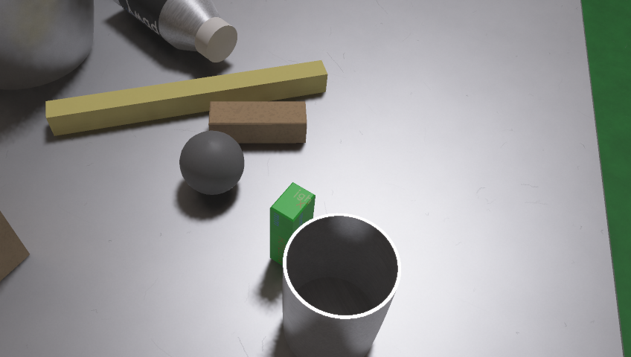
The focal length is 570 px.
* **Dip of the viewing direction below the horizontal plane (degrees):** 53
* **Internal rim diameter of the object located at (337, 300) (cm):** 5.1
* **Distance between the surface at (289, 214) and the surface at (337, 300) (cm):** 5.9
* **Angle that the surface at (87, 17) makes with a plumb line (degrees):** 11
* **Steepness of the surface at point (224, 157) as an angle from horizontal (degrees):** 38
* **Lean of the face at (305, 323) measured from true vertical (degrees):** 0
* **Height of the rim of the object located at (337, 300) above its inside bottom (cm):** 6.2
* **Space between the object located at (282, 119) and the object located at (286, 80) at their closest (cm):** 1.1
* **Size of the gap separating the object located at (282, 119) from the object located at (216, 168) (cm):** 1.2
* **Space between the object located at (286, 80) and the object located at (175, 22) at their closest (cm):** 1.9
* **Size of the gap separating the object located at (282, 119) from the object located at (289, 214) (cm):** 7.3
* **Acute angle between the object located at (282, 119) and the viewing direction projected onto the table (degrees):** 82
